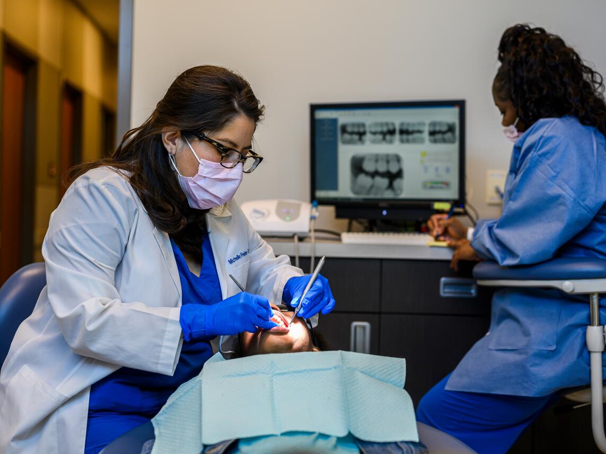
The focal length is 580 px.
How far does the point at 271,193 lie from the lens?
8.12 feet

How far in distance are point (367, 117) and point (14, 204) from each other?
10.3 feet

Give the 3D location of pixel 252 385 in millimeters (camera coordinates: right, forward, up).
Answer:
(-69, 796, -216)

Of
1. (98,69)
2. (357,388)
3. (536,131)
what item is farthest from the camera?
(98,69)

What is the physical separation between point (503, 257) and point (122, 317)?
3.08 ft

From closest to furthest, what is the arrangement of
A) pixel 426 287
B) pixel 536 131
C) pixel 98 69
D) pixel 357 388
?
1. pixel 357 388
2. pixel 536 131
3. pixel 426 287
4. pixel 98 69

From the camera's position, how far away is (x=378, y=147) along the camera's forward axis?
7.30 ft

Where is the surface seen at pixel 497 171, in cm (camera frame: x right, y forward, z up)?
(79, 238, 23)

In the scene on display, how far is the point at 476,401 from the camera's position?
4.94 ft

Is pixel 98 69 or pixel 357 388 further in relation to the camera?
pixel 98 69

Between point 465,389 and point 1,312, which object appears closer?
point 1,312

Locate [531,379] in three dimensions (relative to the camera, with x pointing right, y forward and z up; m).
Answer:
(0.54, 1.39, -0.36)

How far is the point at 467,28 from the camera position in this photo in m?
2.38

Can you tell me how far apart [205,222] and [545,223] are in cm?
80

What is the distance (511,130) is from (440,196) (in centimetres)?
49

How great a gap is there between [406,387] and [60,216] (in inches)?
52.2

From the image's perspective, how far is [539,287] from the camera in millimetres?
1452

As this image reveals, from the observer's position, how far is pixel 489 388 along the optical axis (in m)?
1.46

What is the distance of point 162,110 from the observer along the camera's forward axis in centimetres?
126

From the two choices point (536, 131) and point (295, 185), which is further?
point (295, 185)

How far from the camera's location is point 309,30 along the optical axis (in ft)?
8.00

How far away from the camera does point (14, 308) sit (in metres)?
1.22

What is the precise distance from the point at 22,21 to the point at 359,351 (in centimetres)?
356
